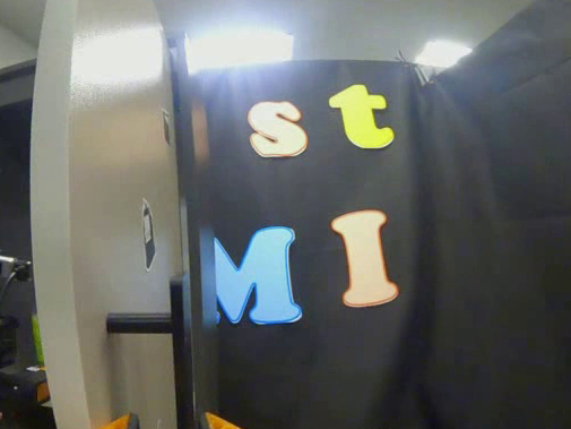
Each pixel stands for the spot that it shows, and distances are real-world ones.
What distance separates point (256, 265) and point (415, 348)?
1.775 feet

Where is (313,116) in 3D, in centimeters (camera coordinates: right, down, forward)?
(11.7, -38.8, 124.6)

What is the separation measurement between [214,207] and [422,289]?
2.213 ft

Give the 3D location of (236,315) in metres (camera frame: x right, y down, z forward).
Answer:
(-0.123, 0.307, 0.941)

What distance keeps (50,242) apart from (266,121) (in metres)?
1.177

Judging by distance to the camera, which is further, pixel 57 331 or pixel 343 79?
pixel 343 79

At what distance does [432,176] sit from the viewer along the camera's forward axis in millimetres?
1128

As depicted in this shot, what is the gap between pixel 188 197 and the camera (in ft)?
1.458

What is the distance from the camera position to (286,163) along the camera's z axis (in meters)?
1.149

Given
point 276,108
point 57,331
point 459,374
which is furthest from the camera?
point 276,108

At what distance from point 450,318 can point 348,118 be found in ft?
2.618

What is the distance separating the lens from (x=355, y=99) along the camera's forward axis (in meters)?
1.289

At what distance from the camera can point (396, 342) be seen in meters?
0.941

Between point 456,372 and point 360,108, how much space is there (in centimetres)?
100.9

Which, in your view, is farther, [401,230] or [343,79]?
[343,79]

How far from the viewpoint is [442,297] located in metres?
0.971

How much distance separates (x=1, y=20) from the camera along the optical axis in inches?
55.89

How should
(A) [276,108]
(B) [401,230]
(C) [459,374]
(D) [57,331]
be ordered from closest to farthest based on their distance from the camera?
(D) [57,331], (C) [459,374], (B) [401,230], (A) [276,108]

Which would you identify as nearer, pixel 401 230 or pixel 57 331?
pixel 57 331

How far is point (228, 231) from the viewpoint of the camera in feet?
3.399

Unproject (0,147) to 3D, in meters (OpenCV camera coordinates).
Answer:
(-0.511, -0.163, 0.514)

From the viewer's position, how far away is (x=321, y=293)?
0.983m

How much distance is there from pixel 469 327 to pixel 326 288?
0.446 m
